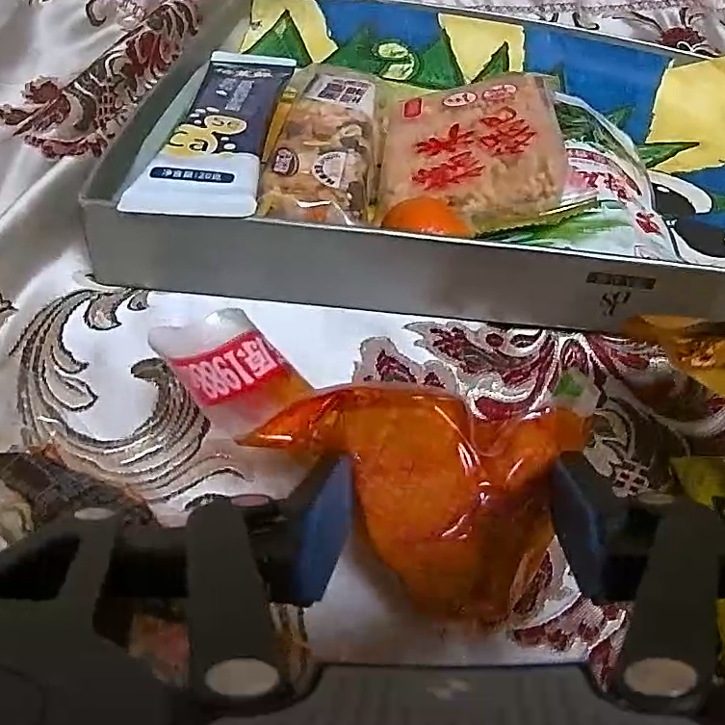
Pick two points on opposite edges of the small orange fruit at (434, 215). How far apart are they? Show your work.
Physical size ≈ 2.6 cm
Endpoints: (389, 210), (464, 219)
Size in the image = sqrt((464 - 389)^2 + (219 - 210)^2) = 76 px
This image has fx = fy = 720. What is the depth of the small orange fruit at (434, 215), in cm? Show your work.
Distance from the camera = focal length * physical size / size in the image = 720 * 2.6 / 76 = 24.6 cm
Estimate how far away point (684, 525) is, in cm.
9.2
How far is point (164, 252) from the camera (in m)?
0.220
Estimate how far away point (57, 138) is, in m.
0.270
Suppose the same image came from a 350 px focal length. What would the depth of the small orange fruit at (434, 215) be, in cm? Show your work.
Distance from the camera = focal length * physical size / size in the image = 350 * 2.6 / 76 = 12.0 cm
